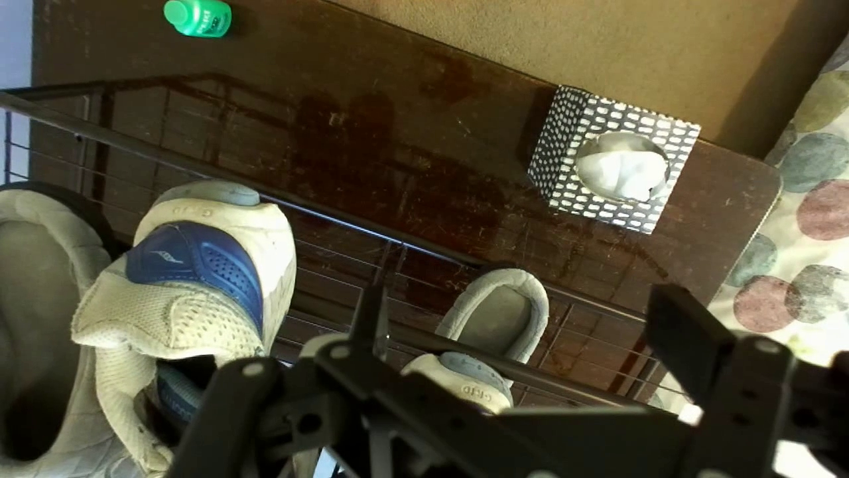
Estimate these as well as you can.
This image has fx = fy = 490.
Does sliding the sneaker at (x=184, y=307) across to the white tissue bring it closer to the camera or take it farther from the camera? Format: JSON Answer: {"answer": "farther"}
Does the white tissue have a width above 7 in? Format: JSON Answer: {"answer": false}
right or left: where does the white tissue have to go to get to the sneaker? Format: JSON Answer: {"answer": "left"}
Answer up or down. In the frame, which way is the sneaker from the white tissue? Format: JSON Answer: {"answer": "down"}
